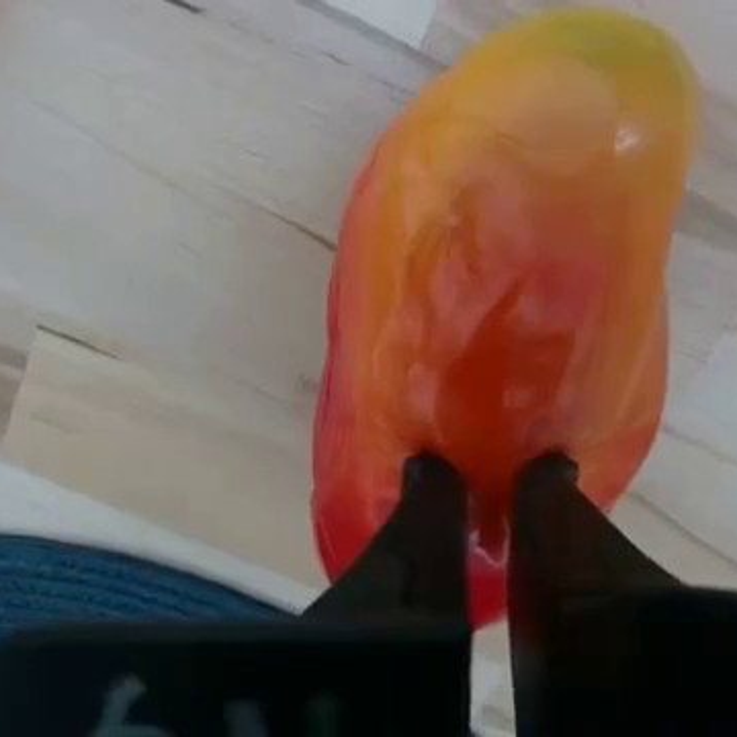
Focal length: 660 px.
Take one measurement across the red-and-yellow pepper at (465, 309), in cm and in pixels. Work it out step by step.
Real size ≈ 6.1 cm
Opposite edges: (330, 293), (668, 333)
Size in pixels = sqrt((668 - 330)^2 + (333 - 293)^2) = 340 px
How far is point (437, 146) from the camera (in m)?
0.108
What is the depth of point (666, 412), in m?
0.158
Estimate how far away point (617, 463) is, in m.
0.117
